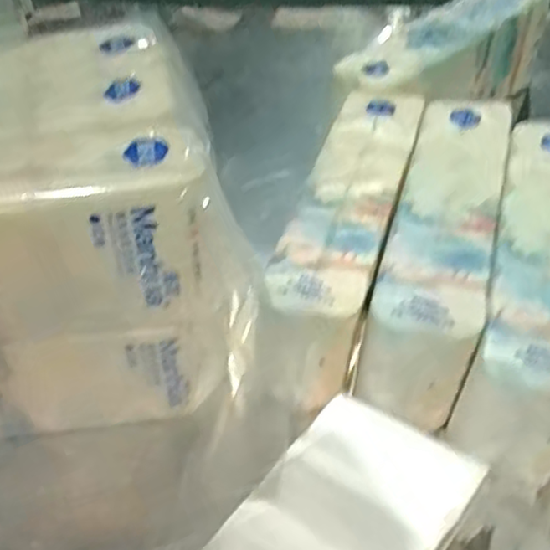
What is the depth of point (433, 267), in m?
0.636
